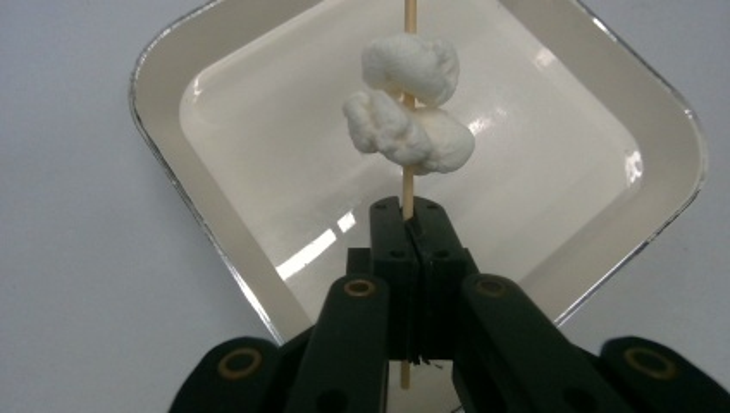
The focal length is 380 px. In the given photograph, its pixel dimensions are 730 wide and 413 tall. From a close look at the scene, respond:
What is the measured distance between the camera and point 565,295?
0.389ft

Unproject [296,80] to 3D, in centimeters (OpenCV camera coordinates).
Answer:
(-2.6, -4.8, 14.0)

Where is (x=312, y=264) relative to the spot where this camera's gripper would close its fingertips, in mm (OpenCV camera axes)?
(-27, 11, 9)

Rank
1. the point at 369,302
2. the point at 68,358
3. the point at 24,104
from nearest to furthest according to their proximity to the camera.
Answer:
the point at 369,302 < the point at 68,358 < the point at 24,104

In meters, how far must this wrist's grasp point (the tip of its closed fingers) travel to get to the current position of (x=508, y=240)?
0.04

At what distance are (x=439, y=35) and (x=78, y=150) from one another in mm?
142

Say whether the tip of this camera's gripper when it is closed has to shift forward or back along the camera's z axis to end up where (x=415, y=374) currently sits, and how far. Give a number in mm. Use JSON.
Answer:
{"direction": "back", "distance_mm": 19}

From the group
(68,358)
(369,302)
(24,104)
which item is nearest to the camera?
(369,302)

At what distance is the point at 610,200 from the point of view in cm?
13.3

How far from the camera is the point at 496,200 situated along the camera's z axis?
5.17 inches

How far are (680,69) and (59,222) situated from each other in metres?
0.24

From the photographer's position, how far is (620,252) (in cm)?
11.8

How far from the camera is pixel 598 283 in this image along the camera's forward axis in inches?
4.57

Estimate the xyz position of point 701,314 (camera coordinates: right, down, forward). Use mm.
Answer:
(114, 36, 125)

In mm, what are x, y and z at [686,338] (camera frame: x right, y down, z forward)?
(106, 44, 123)

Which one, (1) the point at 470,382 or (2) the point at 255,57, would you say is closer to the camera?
(1) the point at 470,382

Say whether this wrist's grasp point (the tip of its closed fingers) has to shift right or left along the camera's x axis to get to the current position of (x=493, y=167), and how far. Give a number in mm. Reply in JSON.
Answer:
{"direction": "right", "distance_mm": 36}

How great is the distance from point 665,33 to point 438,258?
0.523ft

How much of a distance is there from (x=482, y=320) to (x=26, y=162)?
0.16 m

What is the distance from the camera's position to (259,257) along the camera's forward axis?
0.12 metres

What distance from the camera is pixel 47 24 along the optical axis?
0.14m

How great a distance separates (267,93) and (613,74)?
12.7 centimetres

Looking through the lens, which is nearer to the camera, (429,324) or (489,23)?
(429,324)

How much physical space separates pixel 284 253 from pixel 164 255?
4.0 cm

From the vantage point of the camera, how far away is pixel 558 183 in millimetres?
134

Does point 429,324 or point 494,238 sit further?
point 494,238

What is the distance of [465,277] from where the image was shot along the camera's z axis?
2.96 inches
